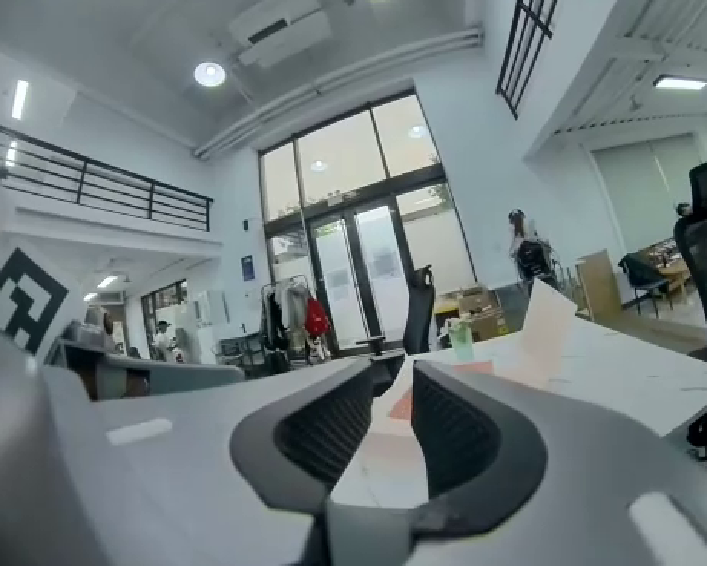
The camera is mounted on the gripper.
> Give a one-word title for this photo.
Workspace
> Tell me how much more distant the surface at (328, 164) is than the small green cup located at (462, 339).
Around 10.2 feet
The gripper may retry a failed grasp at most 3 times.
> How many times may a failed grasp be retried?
A failed grasp may be retried at most 3 times.
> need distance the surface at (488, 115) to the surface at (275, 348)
Around 16.3 feet
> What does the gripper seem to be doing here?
It seems to be reaching over a white table with items on it.
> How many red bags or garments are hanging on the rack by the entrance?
Just one
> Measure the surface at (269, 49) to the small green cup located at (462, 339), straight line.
Around 14.9 feet
